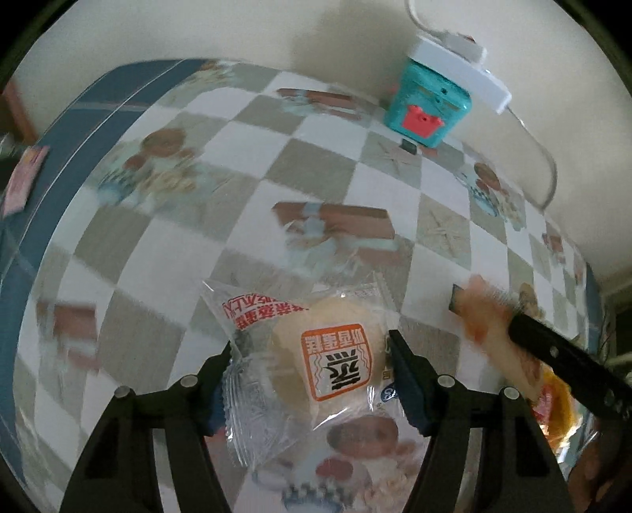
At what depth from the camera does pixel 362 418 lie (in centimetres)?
13.7

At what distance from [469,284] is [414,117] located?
18.3cm

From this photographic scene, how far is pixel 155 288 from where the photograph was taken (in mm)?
137

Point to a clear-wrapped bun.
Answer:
(328, 359)

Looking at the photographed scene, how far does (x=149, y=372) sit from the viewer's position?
119mm

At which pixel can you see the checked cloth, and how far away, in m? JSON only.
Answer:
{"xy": [198, 253], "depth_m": 0.151}

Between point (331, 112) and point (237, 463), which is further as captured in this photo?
point (331, 112)

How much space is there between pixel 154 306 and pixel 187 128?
0.17 metres

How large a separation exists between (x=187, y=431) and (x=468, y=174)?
346 mm

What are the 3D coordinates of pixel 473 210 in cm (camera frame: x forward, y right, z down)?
(22.2, 17.6, -6.7)

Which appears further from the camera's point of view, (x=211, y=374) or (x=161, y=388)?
(x=161, y=388)

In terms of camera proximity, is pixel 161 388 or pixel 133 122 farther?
pixel 133 122

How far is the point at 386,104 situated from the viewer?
257 millimetres

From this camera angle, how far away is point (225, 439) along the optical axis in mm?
116

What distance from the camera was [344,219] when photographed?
0.18 m

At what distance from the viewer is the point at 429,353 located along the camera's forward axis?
0.16m

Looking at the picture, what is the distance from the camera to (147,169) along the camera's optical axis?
0.16m

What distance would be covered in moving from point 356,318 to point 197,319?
0.341ft

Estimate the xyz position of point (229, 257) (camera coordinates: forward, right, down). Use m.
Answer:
(0.155, -0.057, -0.010)
